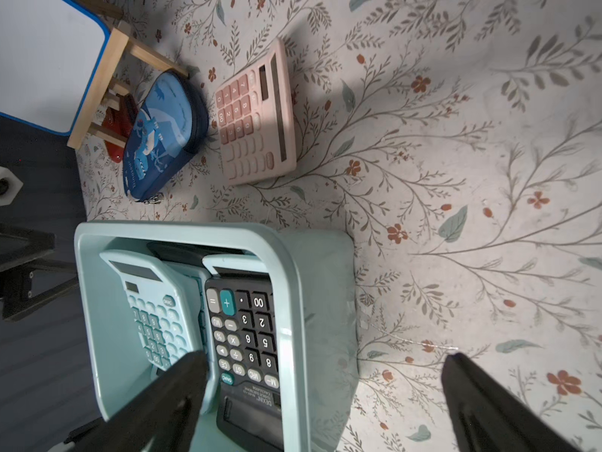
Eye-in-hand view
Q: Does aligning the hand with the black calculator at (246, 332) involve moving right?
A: No
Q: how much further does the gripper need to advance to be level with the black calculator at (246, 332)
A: 0.104m more.
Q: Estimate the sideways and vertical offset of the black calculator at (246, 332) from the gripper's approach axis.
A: Go 0.076m to the left and 0.103m down.
